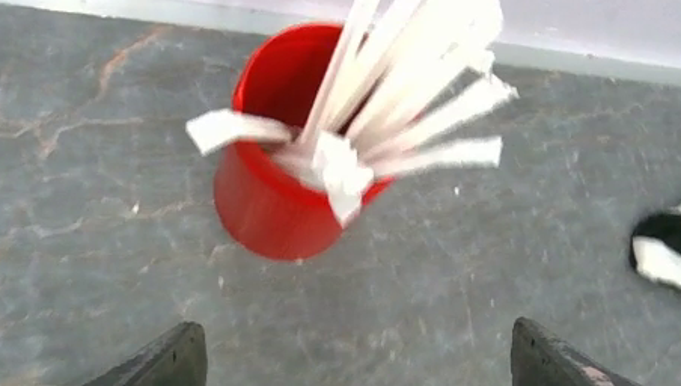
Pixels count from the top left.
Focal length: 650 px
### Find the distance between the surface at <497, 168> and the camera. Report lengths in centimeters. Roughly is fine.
56cm.

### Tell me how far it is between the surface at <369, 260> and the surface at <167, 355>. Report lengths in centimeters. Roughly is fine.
39cm.

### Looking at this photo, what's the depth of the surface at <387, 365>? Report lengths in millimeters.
480mm.

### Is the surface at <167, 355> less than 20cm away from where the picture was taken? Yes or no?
Yes.

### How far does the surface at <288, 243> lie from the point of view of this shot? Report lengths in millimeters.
444mm.

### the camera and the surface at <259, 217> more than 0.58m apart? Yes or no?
No.

